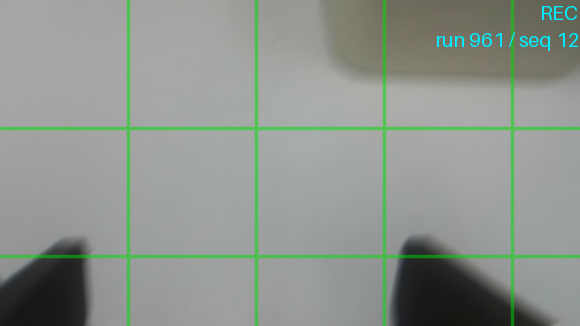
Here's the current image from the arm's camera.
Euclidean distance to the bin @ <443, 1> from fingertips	31.1 cm.
